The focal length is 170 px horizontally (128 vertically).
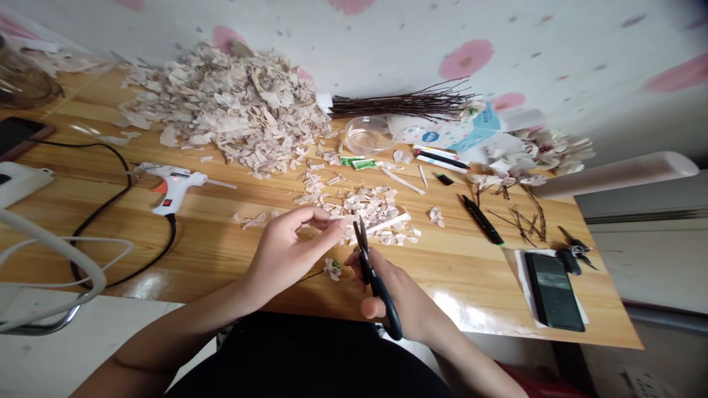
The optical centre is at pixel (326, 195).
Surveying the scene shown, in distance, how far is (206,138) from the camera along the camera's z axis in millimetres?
338

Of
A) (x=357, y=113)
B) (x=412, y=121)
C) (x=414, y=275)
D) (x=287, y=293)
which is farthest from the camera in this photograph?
(x=357, y=113)

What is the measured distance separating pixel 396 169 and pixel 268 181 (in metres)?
0.285

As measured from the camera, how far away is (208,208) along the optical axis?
311mm

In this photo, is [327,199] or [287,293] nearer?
[287,293]

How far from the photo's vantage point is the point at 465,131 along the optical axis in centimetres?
36.6

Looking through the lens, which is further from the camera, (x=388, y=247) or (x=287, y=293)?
(x=388, y=247)

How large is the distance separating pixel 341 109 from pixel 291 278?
46.7 cm

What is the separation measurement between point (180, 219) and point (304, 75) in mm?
463

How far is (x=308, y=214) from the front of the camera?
17.2cm

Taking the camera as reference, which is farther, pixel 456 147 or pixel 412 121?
pixel 456 147

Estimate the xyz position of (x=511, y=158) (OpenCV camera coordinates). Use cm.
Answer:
(44.9, -11.9, 42.3)

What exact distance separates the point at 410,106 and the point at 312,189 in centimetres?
30.6

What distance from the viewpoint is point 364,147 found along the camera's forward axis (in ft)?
1.258

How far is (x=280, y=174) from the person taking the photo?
354mm

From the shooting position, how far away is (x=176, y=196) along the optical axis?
0.957 feet

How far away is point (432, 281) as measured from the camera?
31.3 centimetres

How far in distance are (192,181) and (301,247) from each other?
280 millimetres

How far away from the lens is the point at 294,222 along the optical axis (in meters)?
0.161

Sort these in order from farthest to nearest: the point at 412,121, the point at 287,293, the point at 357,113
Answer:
the point at 357,113 > the point at 412,121 > the point at 287,293

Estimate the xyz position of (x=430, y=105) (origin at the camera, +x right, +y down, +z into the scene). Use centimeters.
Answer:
(21.4, -24.4, 35.6)

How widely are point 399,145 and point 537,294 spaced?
0.477 m

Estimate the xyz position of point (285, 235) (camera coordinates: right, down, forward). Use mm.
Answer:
(-35, 46, 153)
